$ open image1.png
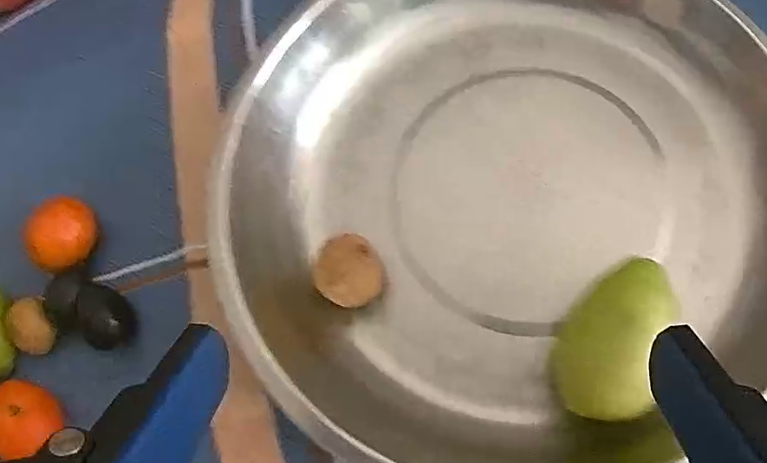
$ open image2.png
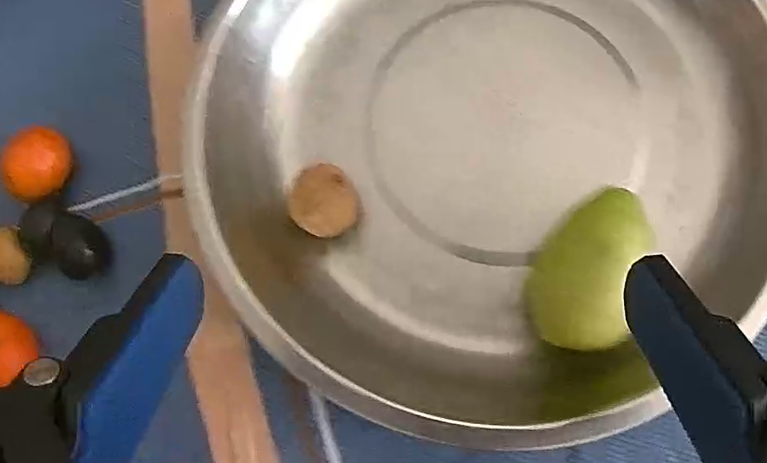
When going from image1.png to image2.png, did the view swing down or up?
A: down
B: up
A

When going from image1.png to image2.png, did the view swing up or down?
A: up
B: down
B

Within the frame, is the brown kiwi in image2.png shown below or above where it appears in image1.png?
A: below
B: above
B

